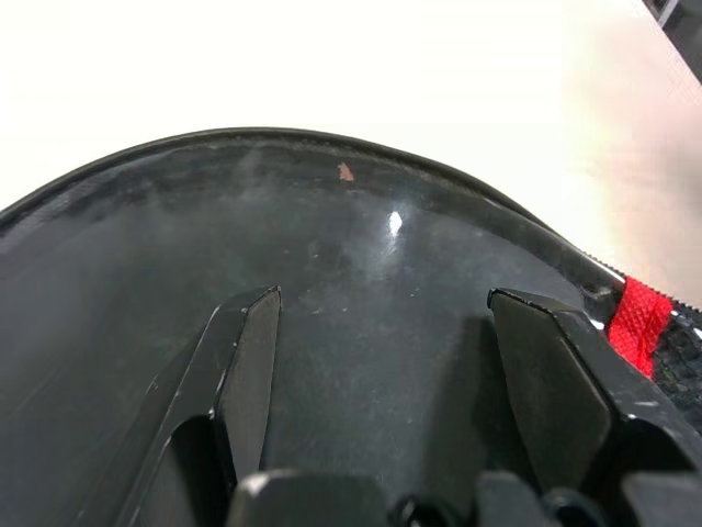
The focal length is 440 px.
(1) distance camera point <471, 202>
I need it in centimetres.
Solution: Approximately 13.0cm.
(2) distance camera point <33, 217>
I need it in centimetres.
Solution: Approximately 11.8cm.
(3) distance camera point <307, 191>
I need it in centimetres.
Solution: Approximately 13.5cm.
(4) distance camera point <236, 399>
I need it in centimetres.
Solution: Approximately 6.6cm.
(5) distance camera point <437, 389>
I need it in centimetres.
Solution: Approximately 9.9cm.
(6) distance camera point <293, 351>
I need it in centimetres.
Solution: Approximately 10.3cm.
